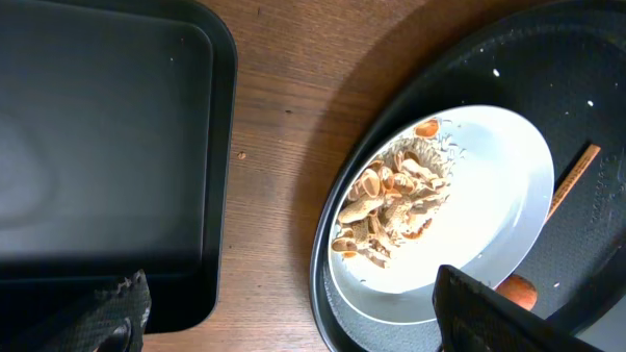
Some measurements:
[request] Does reaching the wooden stick located at (592, 150) mean moving the hand left or right?
[reply] Right
[request] How far to the side of the end effector does the pale plate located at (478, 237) lie? No need to be exact.
[reply] 16 cm right
[request] What is the forward (approach-axis) distance from the jaw tips to the pale plate? No need to be exact.
[reply] 16 cm
